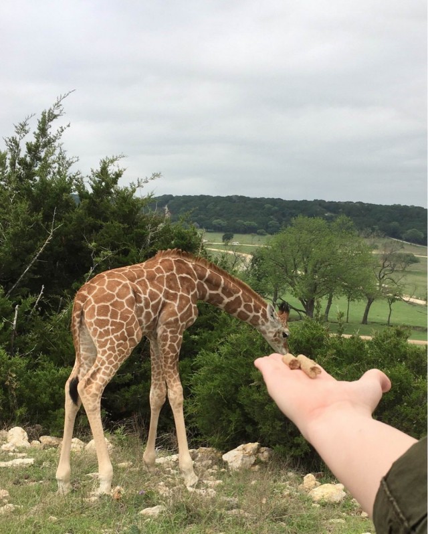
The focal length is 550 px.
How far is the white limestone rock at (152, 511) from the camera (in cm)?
403.9
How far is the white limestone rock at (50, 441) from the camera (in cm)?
626.2
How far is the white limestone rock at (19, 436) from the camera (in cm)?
607.0
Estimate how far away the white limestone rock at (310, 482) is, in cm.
509.0
